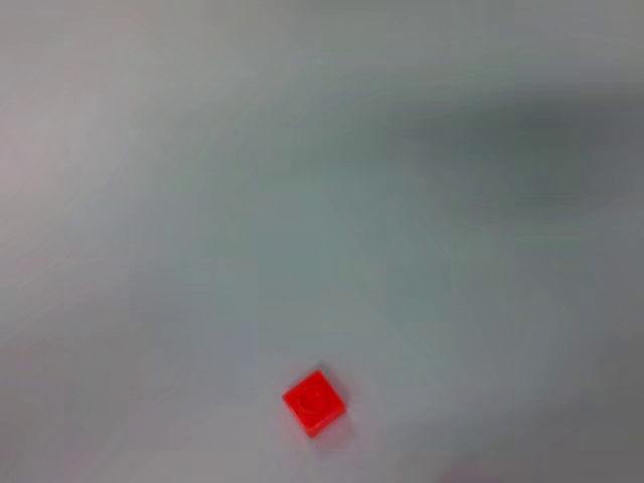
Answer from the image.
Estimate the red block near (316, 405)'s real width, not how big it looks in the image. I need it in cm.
About 1.5 cm.
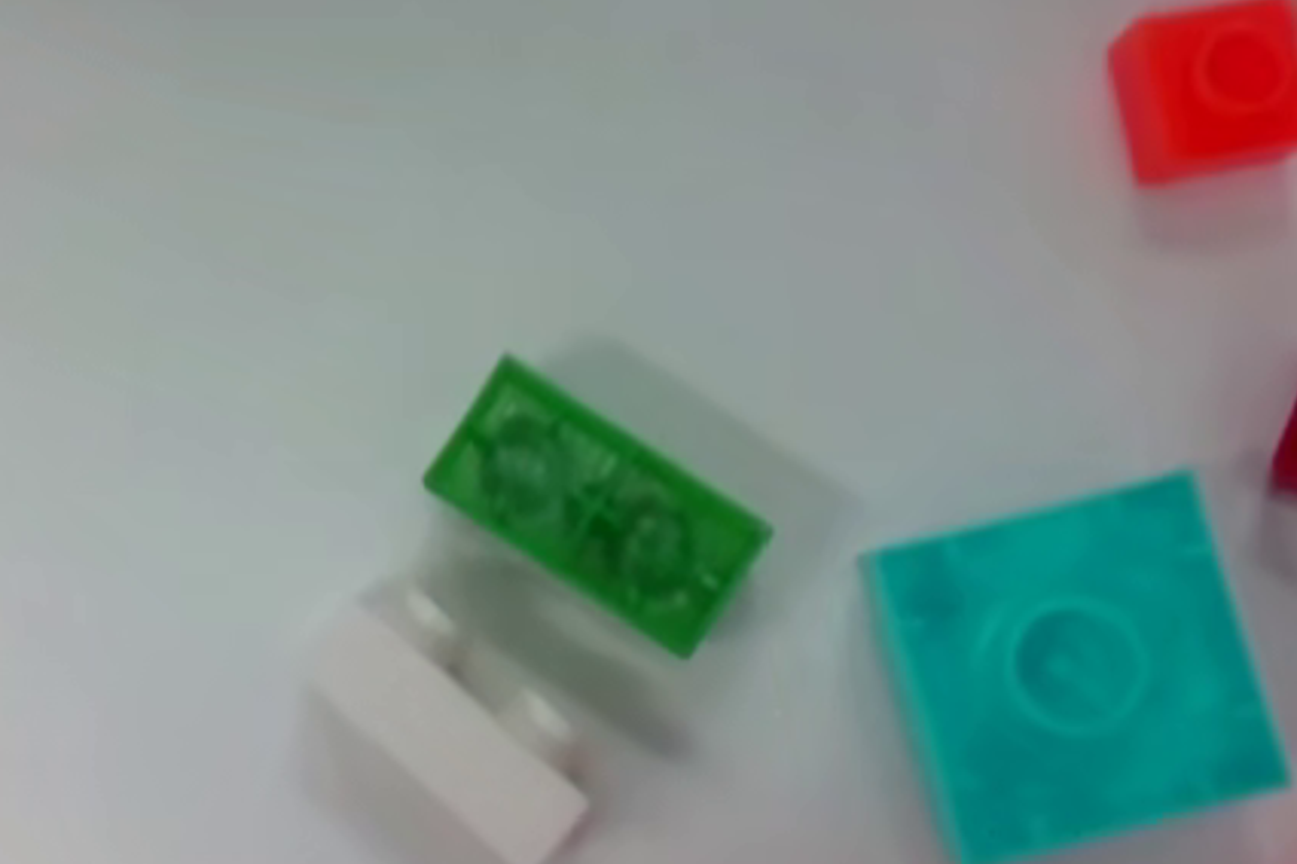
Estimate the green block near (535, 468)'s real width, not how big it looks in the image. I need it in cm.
About 1.5 cm.
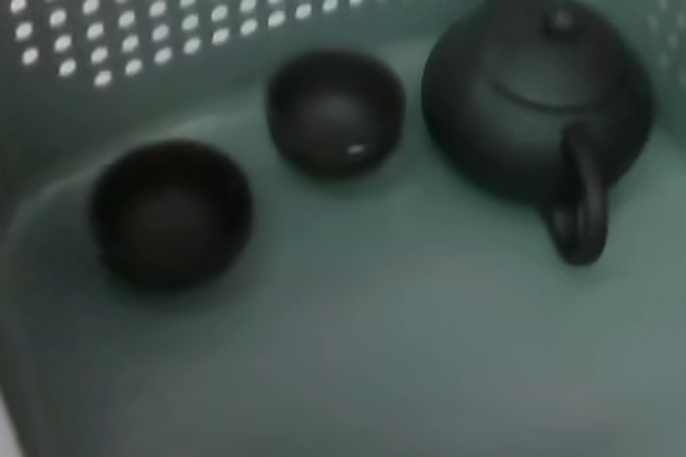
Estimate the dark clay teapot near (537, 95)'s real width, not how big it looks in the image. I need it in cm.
About 8.0 cm.
